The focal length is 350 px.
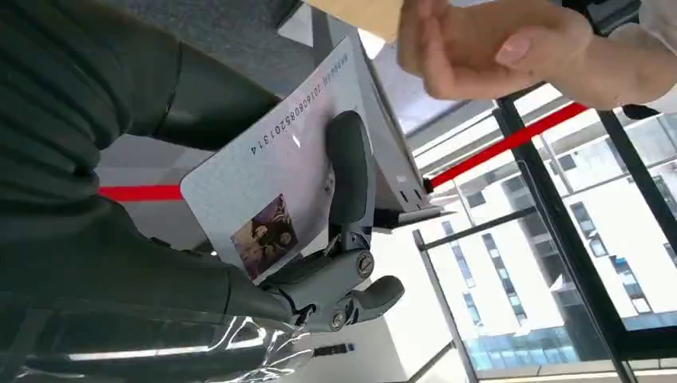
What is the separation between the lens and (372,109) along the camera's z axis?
1.441 meters

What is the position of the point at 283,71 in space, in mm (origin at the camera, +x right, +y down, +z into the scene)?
(-306, -679, 1908)

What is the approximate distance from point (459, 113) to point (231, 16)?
8.744 ft

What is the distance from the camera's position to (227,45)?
1.580 m

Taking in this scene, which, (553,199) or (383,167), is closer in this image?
(383,167)

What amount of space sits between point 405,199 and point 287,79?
113.6 cm

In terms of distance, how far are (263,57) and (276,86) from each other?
28.2 centimetres

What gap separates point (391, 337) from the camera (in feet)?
9.621

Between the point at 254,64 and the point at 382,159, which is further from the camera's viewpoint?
the point at 254,64

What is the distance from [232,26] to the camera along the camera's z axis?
1.485 metres

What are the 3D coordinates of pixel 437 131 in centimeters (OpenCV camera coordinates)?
(102.9, -66.0, 362.6)

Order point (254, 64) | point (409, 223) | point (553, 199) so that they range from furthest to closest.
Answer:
point (553, 199), point (254, 64), point (409, 223)

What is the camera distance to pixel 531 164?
3.097 metres

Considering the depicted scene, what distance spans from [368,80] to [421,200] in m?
0.613

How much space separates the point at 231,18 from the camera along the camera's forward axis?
4.741 feet

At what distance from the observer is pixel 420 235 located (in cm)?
386.3

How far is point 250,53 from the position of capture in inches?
66.12

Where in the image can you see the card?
(272, 187)
